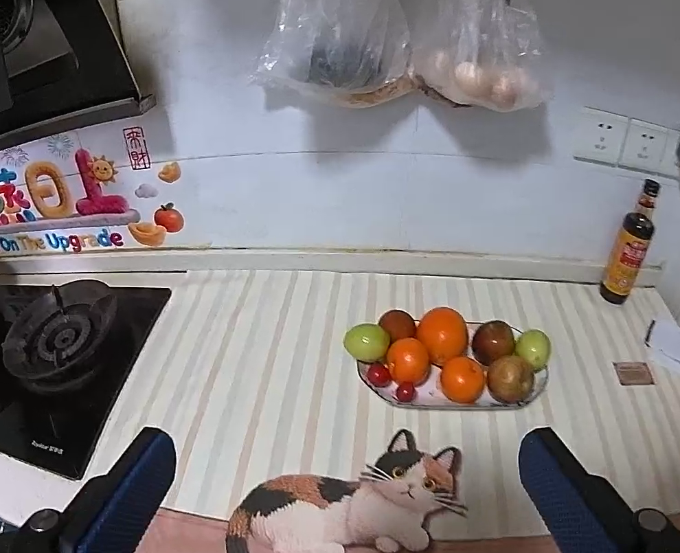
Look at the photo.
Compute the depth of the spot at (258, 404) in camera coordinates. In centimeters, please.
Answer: 56.4 cm
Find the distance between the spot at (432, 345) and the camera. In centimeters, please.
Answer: 56.1 cm
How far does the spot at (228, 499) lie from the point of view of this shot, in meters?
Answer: 0.449 m
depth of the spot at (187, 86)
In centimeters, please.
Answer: 59.2 cm
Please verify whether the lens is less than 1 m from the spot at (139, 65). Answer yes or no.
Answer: yes
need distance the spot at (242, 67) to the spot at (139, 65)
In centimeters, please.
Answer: 17.9 cm
